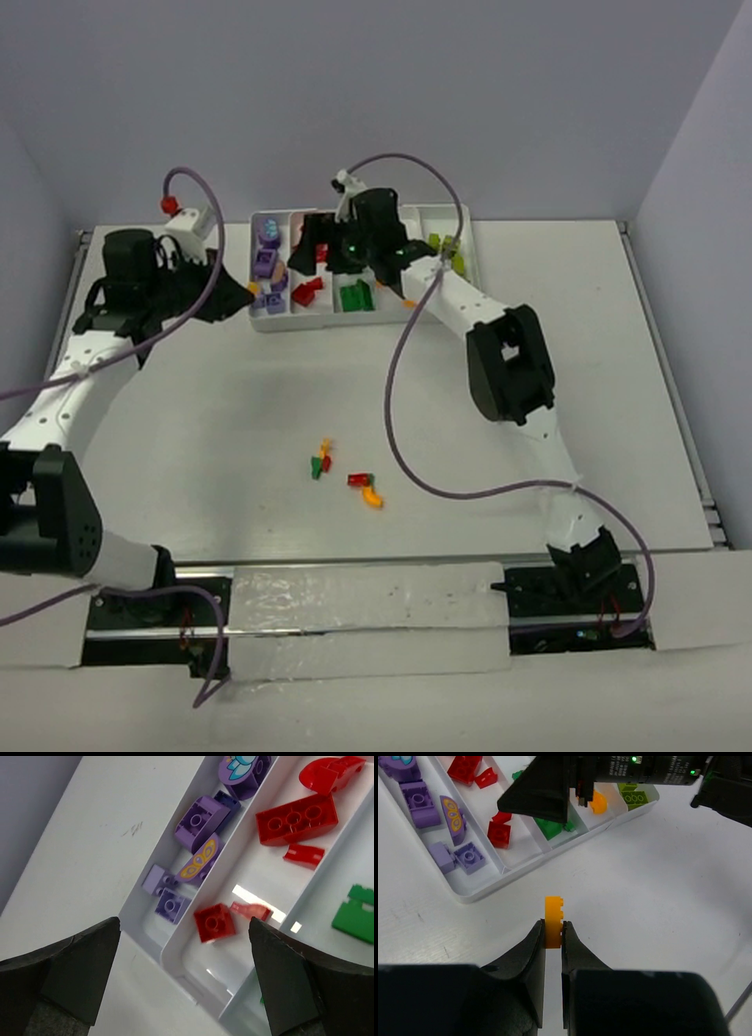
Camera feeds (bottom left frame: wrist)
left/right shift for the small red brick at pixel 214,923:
right: 2.8 cm
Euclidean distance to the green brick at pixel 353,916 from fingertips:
12.1 cm
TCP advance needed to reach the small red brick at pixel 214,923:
4.4 cm
